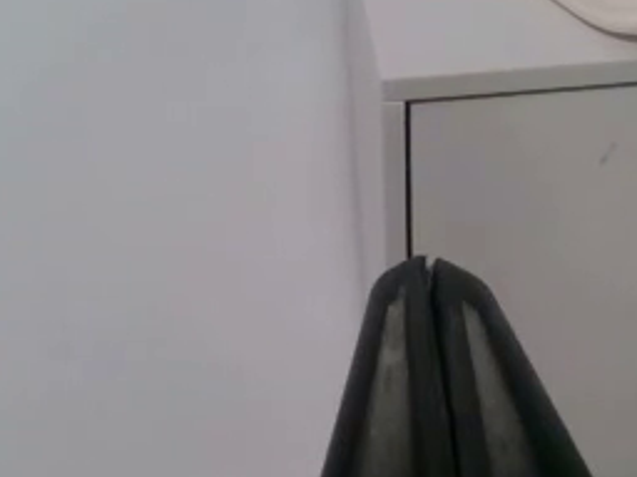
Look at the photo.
I need to know which of pixel (60, 125) and the white two-door cabinet at pixel (615, 361) is farther from the camera.
A: the white two-door cabinet at pixel (615, 361)
B: pixel (60, 125)
=> B
Which is the closer of the two, pixel (623, 130) or pixel (93, 358)?
A: pixel (623, 130)
B: pixel (93, 358)
=> A
What's the distance from my viewpoint to pixel (269, 145)?
A: 30.0 centimeters
B: 121.1 centimeters
C: 60.3 centimeters
D: 243.3 centimeters
=> C
I need to know which is nearer the camera, pixel (180, 411) or pixel (287, 80).
A: pixel (287, 80)
B: pixel (180, 411)
=> A
From this vantage point, how far off is pixel (36, 130)?
A: 99.3 centimeters
B: 166.3 centimeters
C: 59.2 centimeters
=> C
Q: distance between the white two-door cabinet at pixel (615, 361) and pixel (623, 130)?
A: 7.2 centimeters
B: 2.2 centimeters
C: 13.2 centimeters
D: 4.0 centimeters
=> C
Estimate how far pixel (93, 358) lies from pixel (60, 125) in the physical scene.
A: 49.7 centimeters
B: 22.7 centimeters
=> B
Based on this photo, what's the distance between pixel (36, 130) and pixel (180, 411)?
A: 46.6 centimeters
B: 71.9 centimeters
C: 19.6 centimeters
D: 30.2 centimeters
=> D
